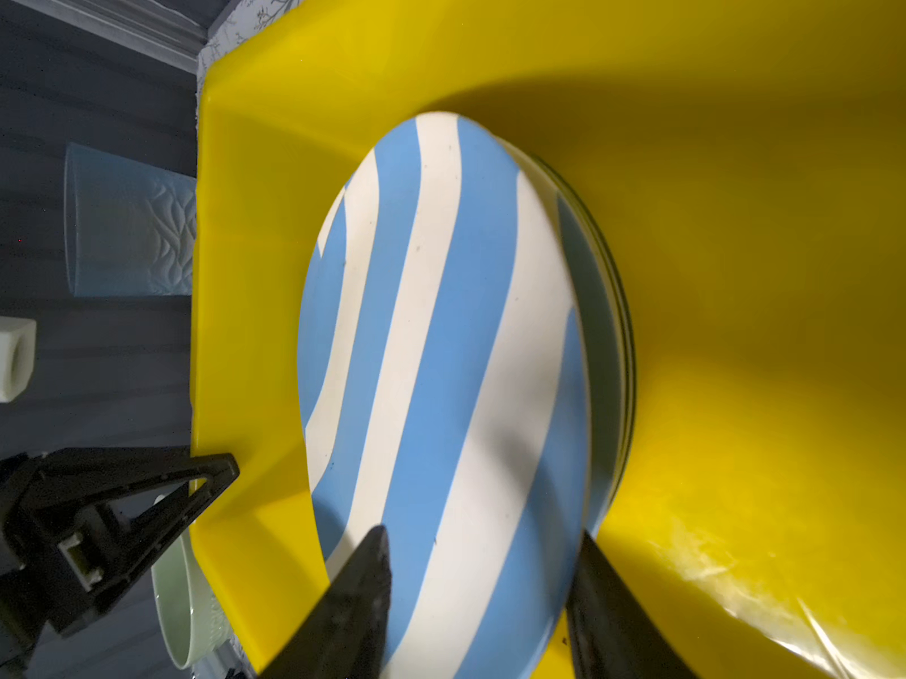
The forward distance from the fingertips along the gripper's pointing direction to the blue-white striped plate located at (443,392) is 3.7 cm.
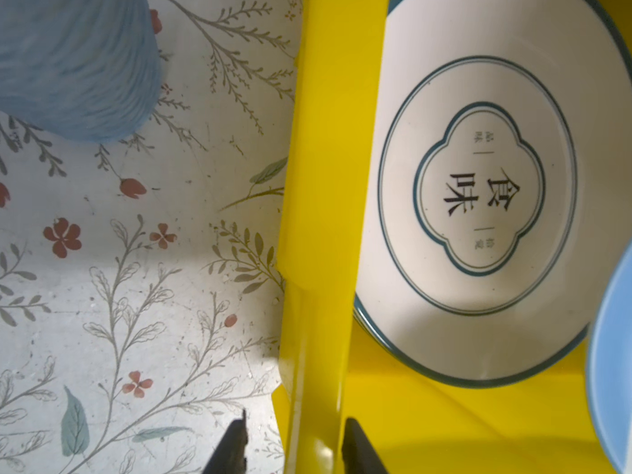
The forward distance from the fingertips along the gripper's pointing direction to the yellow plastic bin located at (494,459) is 1.4 cm.
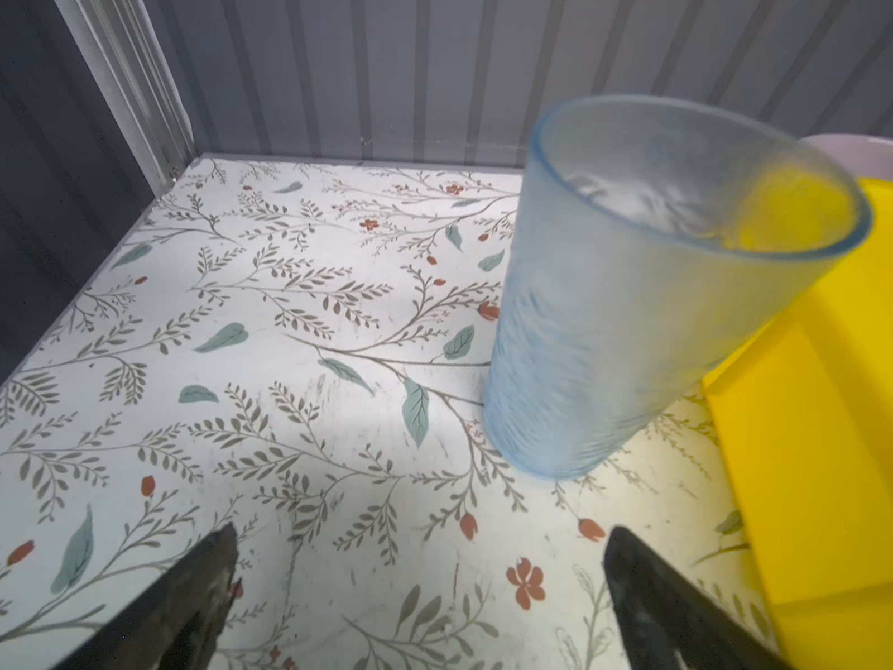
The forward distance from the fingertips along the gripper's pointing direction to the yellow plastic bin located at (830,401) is 4.5 cm.
